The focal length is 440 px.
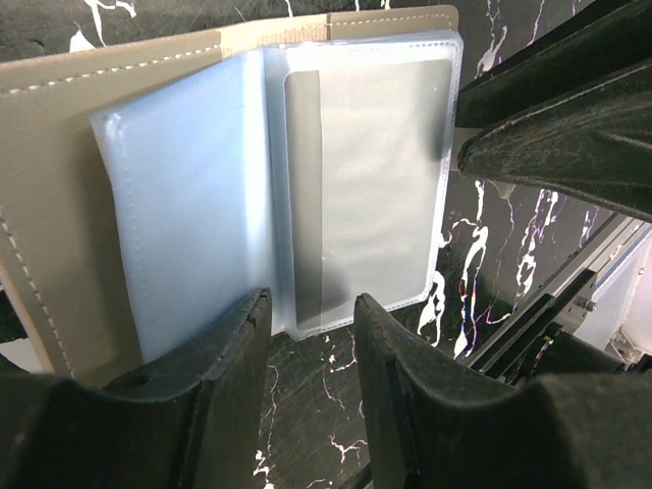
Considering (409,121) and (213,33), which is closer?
(213,33)

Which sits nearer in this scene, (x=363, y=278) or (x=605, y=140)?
(x=605, y=140)

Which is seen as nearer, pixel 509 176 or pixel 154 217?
pixel 154 217

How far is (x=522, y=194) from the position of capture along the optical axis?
260mm

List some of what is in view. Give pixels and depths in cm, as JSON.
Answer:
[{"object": "greyish credit card", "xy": [372, 173], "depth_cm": 13.5}]

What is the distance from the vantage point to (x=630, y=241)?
49.0cm

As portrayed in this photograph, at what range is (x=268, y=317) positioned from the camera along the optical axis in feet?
0.449

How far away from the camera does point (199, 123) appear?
0.098m

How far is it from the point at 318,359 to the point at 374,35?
0.418 feet

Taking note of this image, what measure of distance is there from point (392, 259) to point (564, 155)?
0.200 feet

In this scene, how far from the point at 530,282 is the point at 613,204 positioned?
20.7 centimetres

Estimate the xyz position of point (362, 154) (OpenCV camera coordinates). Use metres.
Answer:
(0.011, -0.027, 0.131)

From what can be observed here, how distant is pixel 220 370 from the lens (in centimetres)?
8.1

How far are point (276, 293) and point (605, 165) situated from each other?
105 millimetres

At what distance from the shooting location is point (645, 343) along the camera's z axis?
625 mm

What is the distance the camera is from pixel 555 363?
1.193ft

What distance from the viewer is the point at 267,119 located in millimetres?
115

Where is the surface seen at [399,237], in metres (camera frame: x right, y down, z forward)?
(0.025, -0.002, 0.151)
